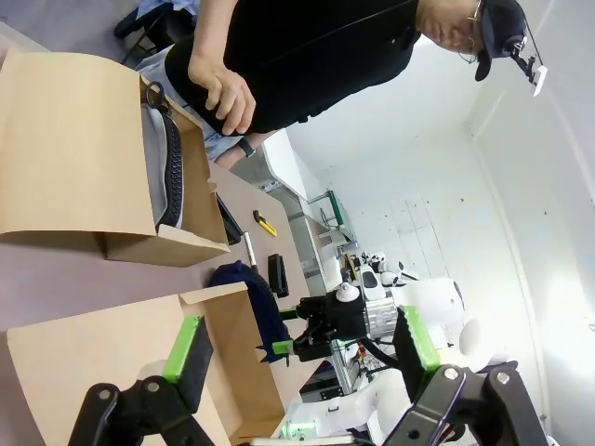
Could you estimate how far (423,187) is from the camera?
3.27m

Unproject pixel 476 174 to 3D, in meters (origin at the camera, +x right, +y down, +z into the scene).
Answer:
(1.870, -0.562, 3.154)

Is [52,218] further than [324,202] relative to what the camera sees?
No

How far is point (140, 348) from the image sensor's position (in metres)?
0.28

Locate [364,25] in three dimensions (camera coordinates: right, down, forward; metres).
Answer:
(0.138, -0.413, 0.594)

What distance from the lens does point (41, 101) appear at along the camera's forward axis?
0.27 metres

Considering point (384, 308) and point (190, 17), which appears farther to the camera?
point (190, 17)

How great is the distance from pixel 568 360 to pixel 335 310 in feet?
9.95

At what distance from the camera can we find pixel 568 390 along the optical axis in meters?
2.12

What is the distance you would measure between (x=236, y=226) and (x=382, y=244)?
2.76m

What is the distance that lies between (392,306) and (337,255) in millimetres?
1804

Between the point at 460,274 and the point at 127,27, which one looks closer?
the point at 127,27

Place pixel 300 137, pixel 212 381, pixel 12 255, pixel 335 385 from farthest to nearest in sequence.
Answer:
1. pixel 300 137
2. pixel 335 385
3. pixel 212 381
4. pixel 12 255

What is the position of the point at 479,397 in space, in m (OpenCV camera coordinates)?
(0.054, 0.050, 0.081)

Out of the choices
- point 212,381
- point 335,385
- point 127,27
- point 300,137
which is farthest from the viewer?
point 300,137

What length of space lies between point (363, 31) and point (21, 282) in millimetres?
705

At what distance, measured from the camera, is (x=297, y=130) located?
2846mm

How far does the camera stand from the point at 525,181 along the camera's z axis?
8.113 ft

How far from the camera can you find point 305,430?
93.2 centimetres

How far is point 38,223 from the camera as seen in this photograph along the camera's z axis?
23.9 centimetres

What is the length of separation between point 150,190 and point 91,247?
0.10 meters

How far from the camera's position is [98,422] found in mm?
71

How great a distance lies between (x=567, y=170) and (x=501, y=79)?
1001 mm
